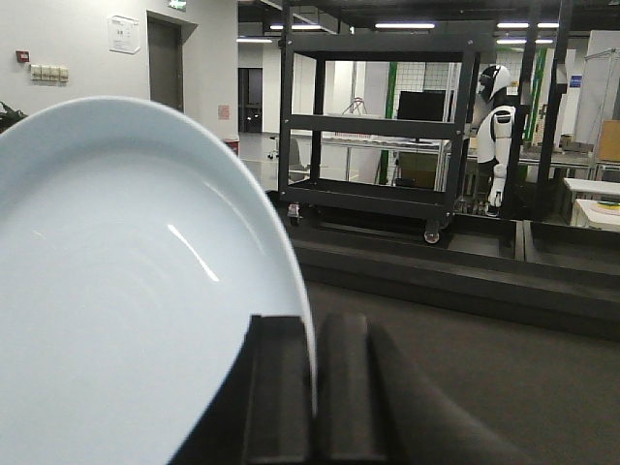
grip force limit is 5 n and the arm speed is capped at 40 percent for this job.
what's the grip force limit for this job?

the grip force limit is 5 n.

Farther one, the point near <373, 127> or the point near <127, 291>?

point near <373, 127>

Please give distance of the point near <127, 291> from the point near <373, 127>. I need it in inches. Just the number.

68.0

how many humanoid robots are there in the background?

there's one humanoid robot.

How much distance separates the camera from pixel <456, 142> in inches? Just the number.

67.0

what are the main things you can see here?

big white rounded object, dark gripper, black shelving rack, humanoid robot, tables

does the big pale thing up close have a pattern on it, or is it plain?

it's plain and smooth, with just a shiny streak of reflected light.

